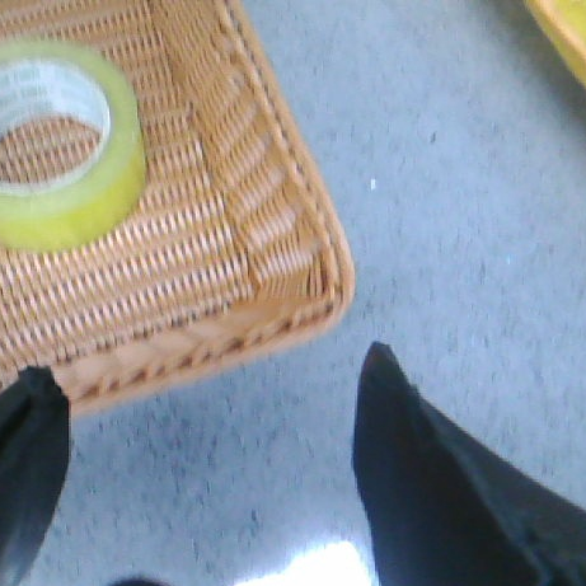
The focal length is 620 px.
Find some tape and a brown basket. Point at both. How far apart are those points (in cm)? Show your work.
Tape: pixel (24, 81), depth ≈ 34.1 cm
Brown basket: pixel (228, 270), depth ≈ 34.6 cm
Difference across the image ≈ 15.1 cm
Depth difference = 34.6 − 34.1 = 0.5 cm
Total distance = √(difference across the image² + depth difference²) = √(15.1² + 0.5²) = 15.1 cm
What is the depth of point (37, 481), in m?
0.095
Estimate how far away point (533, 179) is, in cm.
39.1
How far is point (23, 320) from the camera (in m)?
0.334
